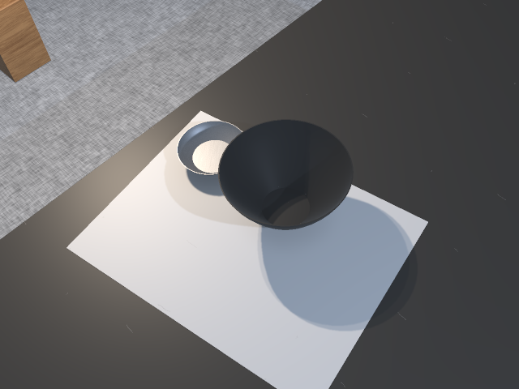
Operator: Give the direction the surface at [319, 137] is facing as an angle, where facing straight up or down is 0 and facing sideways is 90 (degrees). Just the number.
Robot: 66
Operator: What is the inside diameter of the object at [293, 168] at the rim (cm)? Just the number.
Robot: 18
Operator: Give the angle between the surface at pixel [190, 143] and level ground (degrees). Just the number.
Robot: 46
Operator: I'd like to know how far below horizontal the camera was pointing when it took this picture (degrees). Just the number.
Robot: 55
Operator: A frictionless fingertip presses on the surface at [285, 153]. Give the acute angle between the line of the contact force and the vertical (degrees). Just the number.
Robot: 58
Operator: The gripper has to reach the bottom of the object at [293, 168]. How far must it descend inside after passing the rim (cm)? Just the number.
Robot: 9
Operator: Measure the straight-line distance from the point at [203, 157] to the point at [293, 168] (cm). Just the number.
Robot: 16
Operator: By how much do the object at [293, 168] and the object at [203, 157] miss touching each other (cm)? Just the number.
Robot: 4
